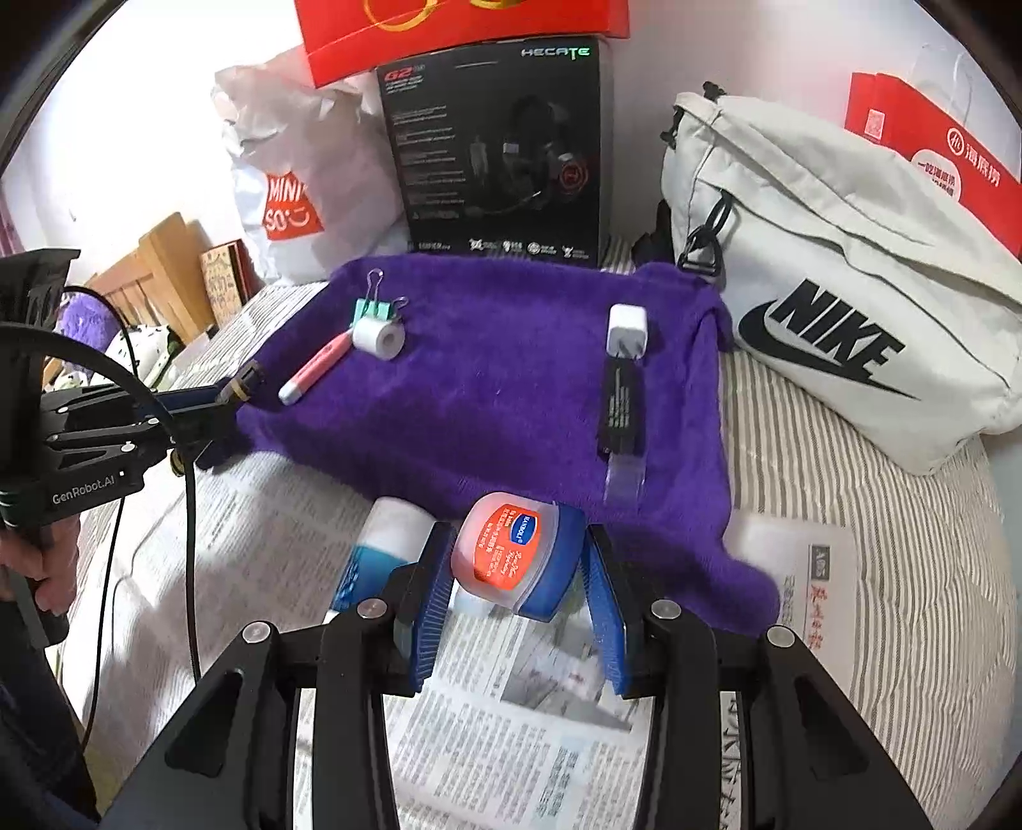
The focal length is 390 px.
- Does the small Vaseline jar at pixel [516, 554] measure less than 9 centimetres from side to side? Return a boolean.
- True
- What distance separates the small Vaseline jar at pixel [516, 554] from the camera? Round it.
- 11 centimetres
